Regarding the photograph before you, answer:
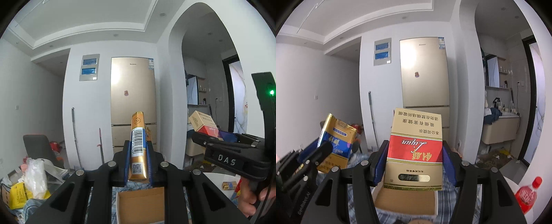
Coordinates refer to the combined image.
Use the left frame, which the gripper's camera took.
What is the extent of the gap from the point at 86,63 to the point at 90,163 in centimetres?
174.8

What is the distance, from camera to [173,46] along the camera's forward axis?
129.4cm

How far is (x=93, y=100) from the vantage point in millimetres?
1583

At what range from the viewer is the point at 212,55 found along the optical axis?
62.63 inches

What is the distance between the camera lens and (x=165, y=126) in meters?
1.58

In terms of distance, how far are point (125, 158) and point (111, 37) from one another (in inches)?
82.38

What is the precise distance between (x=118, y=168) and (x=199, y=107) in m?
2.20

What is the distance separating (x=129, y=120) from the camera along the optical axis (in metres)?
1.18

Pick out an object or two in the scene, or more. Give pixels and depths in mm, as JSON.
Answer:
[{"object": "gold fridge", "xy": [132, 97], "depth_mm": 1177}, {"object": "brown box", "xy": [139, 207], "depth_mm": 304}, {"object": "gold pack", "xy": [138, 148], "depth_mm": 102}]

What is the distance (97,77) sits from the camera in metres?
1.57

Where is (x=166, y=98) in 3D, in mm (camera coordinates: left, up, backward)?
(-423, 264, -1523)

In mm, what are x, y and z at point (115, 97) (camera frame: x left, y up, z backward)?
(246, 203, -1147)

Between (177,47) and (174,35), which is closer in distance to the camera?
(174,35)

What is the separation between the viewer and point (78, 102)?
1.54m

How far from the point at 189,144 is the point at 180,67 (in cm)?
116.2

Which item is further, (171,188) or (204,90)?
(204,90)

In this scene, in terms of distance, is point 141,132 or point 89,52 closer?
point 141,132

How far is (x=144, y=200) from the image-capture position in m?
0.34
